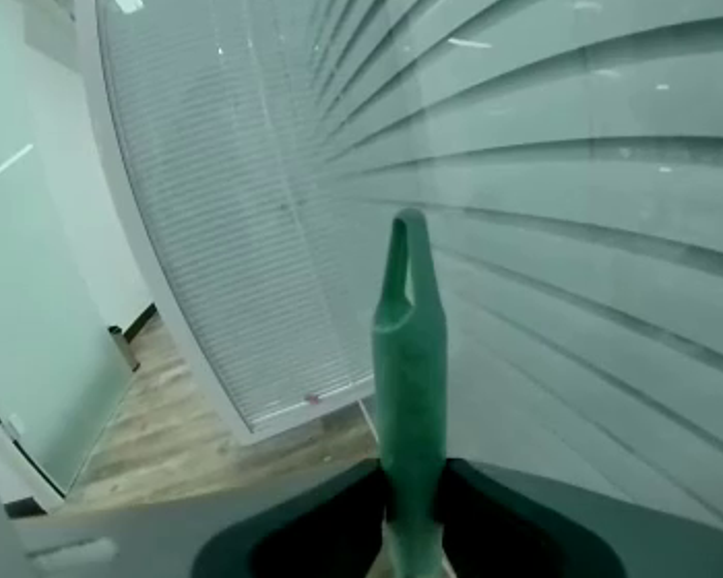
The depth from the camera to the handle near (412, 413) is 8.6 centimeters.
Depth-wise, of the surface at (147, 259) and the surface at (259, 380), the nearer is the surface at (147, 259).
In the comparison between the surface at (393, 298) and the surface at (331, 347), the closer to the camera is the surface at (393, 298).
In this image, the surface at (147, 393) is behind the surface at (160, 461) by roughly 54.3 centimeters.
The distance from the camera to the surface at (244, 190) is 83.8 centimeters.
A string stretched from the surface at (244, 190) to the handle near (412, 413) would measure 87.8 centimeters.
